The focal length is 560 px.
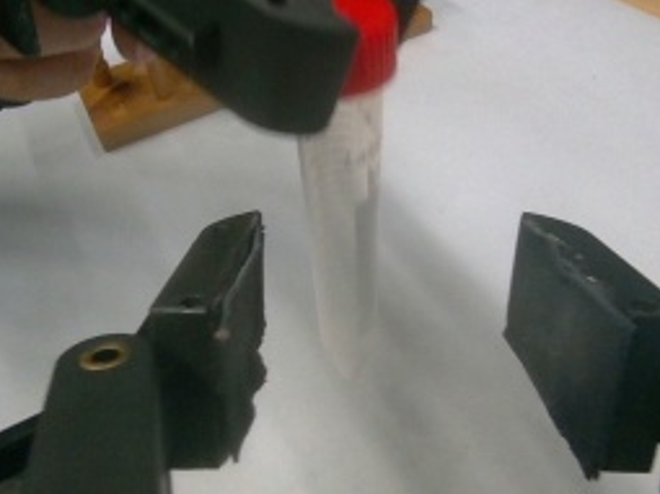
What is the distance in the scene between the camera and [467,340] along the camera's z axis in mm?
238

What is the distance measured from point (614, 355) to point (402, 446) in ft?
0.49

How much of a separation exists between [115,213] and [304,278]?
0.11 m

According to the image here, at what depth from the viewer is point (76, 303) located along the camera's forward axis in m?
0.26

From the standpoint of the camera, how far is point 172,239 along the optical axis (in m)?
0.29

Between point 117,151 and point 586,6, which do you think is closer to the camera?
point 117,151

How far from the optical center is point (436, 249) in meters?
0.27

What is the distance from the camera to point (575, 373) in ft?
0.27

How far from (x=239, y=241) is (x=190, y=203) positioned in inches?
8.79

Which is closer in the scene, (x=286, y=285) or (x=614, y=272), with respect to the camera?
(x=614, y=272)

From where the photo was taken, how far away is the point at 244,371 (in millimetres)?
85

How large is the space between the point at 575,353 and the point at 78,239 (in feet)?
0.88

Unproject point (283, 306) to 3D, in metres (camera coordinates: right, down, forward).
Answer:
(-0.021, 0.027, 0.255)

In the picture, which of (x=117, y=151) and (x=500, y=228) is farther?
(x=117, y=151)

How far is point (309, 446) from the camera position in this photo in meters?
0.21

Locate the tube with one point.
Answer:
(345, 226)

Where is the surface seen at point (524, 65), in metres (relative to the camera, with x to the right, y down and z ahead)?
(0.127, -0.119, 0.362)

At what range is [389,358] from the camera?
0.23 metres
